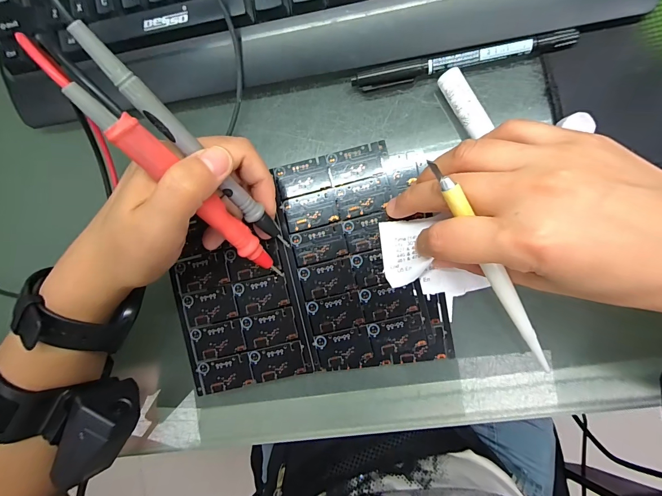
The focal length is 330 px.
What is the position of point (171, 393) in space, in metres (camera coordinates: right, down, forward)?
(-0.130, 0.119, 0.268)

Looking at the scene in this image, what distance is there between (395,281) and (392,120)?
0.11m

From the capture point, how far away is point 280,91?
0.24 m

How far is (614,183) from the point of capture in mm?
138

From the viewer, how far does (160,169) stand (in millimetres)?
157

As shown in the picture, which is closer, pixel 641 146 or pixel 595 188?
pixel 595 188

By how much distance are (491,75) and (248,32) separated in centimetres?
16.6

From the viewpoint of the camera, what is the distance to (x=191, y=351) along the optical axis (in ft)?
0.76

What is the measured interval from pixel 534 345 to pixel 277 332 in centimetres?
16.1

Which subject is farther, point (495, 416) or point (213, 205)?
point (495, 416)

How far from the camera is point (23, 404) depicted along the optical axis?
0.628ft

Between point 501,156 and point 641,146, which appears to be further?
point 641,146

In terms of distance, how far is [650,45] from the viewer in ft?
0.68

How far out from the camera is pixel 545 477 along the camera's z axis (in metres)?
0.43

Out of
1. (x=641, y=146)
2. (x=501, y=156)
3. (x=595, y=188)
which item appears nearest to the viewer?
(x=595, y=188)

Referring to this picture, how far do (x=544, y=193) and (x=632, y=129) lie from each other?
0.13 meters

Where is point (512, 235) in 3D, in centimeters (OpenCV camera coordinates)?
(7.9, -0.6, 14.3)

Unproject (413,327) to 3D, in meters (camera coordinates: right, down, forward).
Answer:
(0.056, 0.054, 0.223)

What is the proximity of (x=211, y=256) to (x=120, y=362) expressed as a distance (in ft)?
0.43

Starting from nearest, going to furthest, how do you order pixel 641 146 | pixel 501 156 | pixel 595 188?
1. pixel 595 188
2. pixel 501 156
3. pixel 641 146

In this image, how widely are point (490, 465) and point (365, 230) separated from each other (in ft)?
1.02

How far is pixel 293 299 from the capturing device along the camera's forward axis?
0.748ft

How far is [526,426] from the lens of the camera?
1.404 feet
